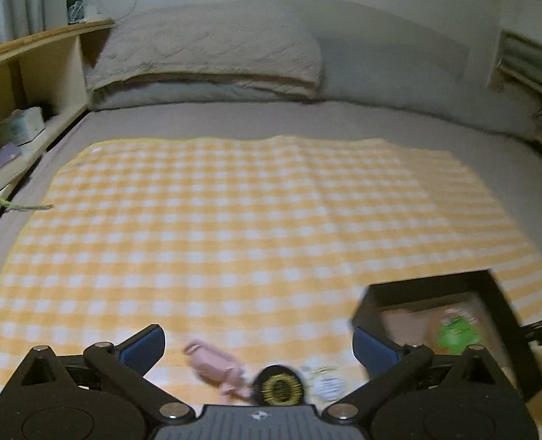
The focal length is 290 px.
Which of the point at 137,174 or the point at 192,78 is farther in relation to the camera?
the point at 192,78

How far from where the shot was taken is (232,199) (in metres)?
0.461

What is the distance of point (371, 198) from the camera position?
1.615 feet

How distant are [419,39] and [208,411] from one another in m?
1.581

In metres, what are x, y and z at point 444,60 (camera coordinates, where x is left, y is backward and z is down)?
(-0.914, -1.136, -0.881)

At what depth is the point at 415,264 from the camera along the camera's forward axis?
376 mm

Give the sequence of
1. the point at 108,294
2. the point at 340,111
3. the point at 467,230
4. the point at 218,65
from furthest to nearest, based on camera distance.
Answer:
the point at 340,111, the point at 218,65, the point at 467,230, the point at 108,294

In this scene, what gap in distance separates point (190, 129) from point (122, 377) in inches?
26.16

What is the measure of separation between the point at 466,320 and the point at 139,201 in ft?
1.679

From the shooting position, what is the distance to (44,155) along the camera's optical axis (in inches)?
20.27

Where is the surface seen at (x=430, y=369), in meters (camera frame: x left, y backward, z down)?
(-0.055, -0.076, 0.048)

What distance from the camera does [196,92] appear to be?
0.793 m

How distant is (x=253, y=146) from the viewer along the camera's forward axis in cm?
60.8

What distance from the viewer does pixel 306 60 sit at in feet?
2.531

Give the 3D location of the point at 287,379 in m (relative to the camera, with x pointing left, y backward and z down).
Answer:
(-0.016, -0.217, 0.136)

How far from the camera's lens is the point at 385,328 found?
0.223 m

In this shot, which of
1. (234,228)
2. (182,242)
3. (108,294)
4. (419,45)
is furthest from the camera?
(419,45)

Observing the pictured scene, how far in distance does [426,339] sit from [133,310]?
33.7 cm

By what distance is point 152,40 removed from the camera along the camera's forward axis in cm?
67.1

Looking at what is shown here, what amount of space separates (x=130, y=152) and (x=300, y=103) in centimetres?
57.2

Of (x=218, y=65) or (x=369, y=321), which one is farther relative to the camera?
(x=218, y=65)

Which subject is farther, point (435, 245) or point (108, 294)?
point (435, 245)

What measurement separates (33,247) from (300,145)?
0.544 metres
